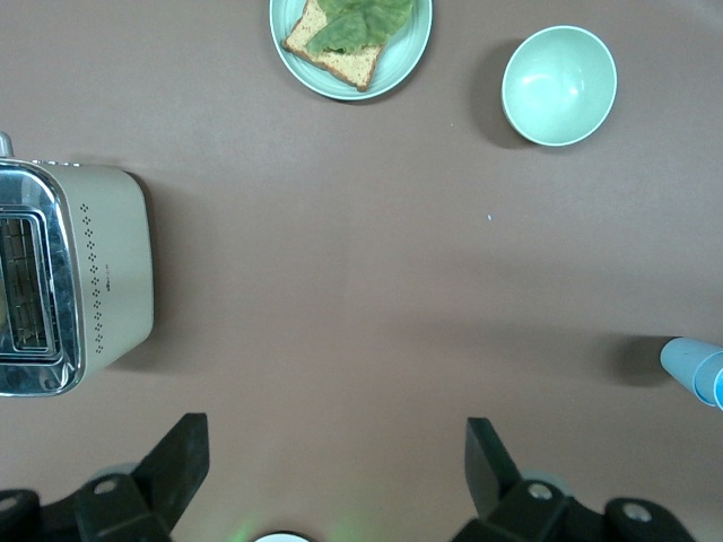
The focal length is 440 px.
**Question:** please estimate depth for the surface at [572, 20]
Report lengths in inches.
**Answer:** Estimated at 21.6 in.

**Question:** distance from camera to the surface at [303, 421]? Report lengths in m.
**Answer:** The depth is 0.663 m.

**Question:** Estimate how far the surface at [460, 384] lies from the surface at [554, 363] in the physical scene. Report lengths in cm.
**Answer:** The distance is about 14.0 cm.

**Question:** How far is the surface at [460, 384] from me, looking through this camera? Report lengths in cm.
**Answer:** About 64.8 cm.

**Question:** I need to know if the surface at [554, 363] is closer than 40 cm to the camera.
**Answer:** no

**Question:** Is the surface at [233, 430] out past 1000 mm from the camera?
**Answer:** no

